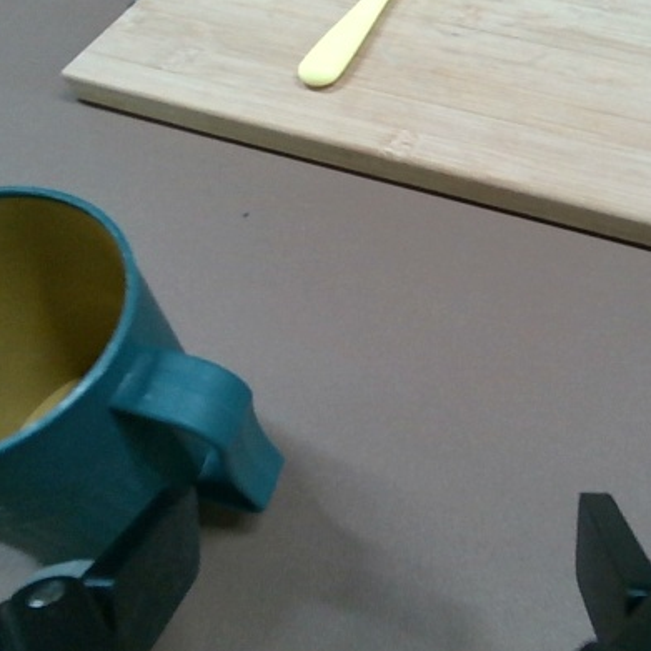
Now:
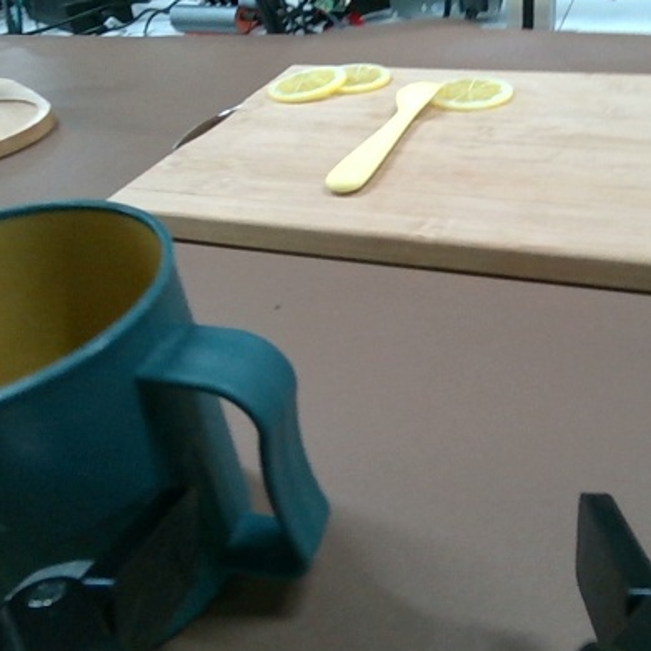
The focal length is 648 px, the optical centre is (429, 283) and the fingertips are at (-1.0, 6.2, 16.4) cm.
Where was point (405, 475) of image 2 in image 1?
[357, 412]
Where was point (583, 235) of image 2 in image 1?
[550, 170]
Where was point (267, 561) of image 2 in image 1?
[230, 497]
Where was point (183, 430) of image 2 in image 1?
[156, 433]
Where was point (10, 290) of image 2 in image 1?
out of view
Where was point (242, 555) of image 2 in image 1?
[210, 489]
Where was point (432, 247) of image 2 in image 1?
[400, 165]
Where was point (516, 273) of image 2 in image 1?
[480, 200]
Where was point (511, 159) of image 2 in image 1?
[494, 57]
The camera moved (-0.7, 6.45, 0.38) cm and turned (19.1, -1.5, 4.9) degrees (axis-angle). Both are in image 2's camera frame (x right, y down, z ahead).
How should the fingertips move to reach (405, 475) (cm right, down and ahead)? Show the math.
In image 1: (357, 412)
Lens distortion: small
Corrected for the turn = (357, 412) rotated by (-19.1, 1.5, -4.9) degrees = (388, 668)
Disparity in y = 668 − 475 = 193 px
Pixels from centre = 668 − 283 = 385 px
Depth = (focal length × move down − pixels from centre × move ahead) ÷ disparity = (648 × 6.45 − 385 × 0.38) ÷ 193 = (4179.6 − 146.3) ÷ 193 = 4033.3 ÷ 193 = 20.9 cm
Right of the camera = (x − centre x) × depth ÷ focal length = (405 − 429) × 20.9 ÷ 648 = -0.8 cm
Down from the camera = (y − centre y) × depth ÷ focal length = (475 − 283) × 20.9 ÷ 648 = 6.2 cm
From the fingertips = (right, down, depth) − fingertips = (-0.8, 6.2, 20.9) − (-1.0, 6.2, 16.4) = (0.2, 0.0, 4.5) cm
Between the fingers? no
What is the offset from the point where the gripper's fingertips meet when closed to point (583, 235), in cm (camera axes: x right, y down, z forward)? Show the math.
In image 1: (550, 170)
Lens distortion: small
Corrected for the turn = (550, 170) rotated by (-19.1, 1.5, -4.9) degrees = (566, 377)
Disparity in y = 377 − 235 = 142 px
Pixels from centre = 377 − 283 = 94 px
Depth = (focal length × move down − pixels from centre × move ahead) ÷ disparity = (648 × 6.45 − 94 × 0.38) ÷ 142 = (4179.6 − 35.72) ÷ 142 = 4143.88 ÷ 142 = 29.2 cm
Right of the camera = (x − centre x) × depth ÷ focal length = (583 − 429) × 29.2 ÷ 648 = 6.9 cm
Down from the camera = (y − centre y) × depth ÷ focal length = (235 − 283) × 29.2 ÷ 648 = -2.2 cm
From the fingertips = (right, down, depth) − fingertips = (6.9, -2.2, 29.2) − (-1.0, 6.2, 16.4) = (7.9, -8.4, 12.8) cm
Between the fingers? no
